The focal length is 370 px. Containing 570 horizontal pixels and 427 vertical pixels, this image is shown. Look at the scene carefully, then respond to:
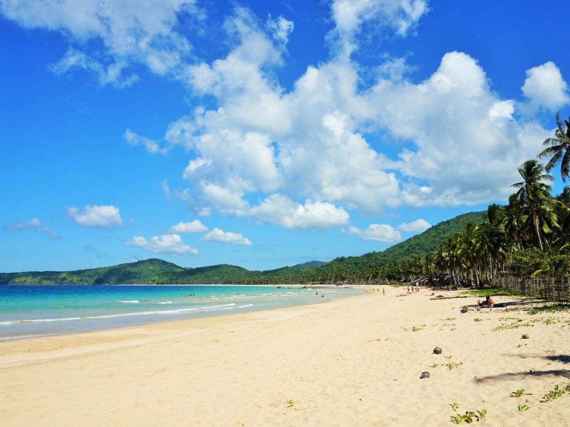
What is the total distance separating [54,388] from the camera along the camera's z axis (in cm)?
1102

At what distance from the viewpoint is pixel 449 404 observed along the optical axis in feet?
23.9

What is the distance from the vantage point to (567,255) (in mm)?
34228

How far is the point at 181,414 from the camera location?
8364 mm

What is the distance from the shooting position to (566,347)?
33.1 ft

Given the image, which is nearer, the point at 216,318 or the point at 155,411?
the point at 155,411

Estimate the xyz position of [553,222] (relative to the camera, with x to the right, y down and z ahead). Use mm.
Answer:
(30822, 1057, 43098)

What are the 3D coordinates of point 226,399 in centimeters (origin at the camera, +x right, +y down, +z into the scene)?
(-146, 462, 919)

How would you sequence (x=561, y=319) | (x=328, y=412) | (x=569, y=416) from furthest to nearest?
(x=561, y=319) → (x=328, y=412) → (x=569, y=416)

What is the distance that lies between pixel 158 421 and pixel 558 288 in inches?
932

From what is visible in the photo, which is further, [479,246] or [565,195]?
[479,246]

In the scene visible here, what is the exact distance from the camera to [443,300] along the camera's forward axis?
38.8 meters

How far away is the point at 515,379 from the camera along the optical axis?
808 centimetres

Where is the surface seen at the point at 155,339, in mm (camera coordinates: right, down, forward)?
(-7301, 7142, 20933)

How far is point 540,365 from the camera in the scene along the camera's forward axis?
28.7ft

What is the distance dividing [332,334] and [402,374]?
8.69m

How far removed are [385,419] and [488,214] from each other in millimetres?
55128

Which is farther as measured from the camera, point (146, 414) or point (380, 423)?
point (146, 414)

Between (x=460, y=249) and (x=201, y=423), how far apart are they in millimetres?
62120

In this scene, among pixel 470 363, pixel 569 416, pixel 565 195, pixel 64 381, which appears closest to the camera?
pixel 569 416

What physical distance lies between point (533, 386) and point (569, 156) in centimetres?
2841

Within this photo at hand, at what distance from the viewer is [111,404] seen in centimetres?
933

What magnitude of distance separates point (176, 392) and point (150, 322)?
24593 mm
